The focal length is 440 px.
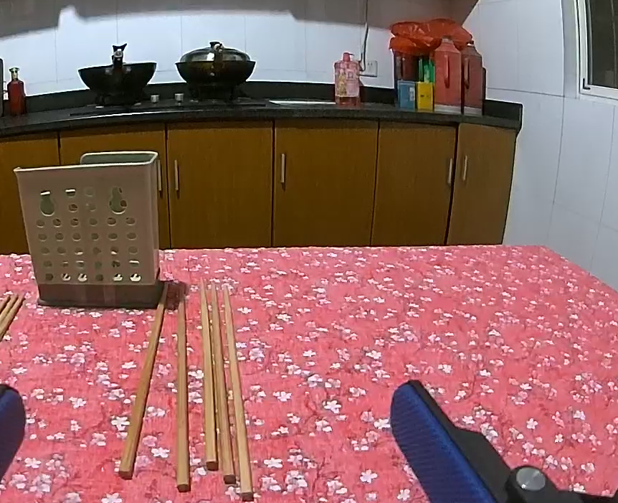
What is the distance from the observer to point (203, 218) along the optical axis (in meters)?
1.56

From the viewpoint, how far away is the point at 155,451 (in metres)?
0.24

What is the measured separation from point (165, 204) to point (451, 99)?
139.2cm

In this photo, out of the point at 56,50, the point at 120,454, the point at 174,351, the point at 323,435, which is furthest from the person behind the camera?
the point at 56,50

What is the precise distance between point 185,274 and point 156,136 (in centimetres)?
108.2

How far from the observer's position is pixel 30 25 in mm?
1554

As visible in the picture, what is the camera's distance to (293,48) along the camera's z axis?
199.6 centimetres

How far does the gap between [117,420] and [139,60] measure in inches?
76.04

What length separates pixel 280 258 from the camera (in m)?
0.56

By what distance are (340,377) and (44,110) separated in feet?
6.36

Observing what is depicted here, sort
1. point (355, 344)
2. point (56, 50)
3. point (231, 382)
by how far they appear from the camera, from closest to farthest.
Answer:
point (231, 382)
point (355, 344)
point (56, 50)

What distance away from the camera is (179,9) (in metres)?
1.77

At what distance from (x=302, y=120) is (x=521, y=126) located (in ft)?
3.54

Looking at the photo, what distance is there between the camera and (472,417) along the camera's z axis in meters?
0.29

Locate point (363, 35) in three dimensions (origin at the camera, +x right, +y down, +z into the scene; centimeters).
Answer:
(32.9, -110.2, 208.2)

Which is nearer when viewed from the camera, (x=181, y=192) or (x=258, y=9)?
(x=181, y=192)

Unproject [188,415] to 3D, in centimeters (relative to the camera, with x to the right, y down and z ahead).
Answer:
(-7.8, 11.1, 27.6)

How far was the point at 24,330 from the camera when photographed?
342mm

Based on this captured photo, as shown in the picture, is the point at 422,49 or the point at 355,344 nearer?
the point at 355,344

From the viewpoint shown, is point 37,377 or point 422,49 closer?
point 37,377

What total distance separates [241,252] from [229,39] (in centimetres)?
167.5

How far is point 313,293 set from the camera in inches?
18.57

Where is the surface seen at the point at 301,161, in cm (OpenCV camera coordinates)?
(-2.2, -33.2, 161.0)
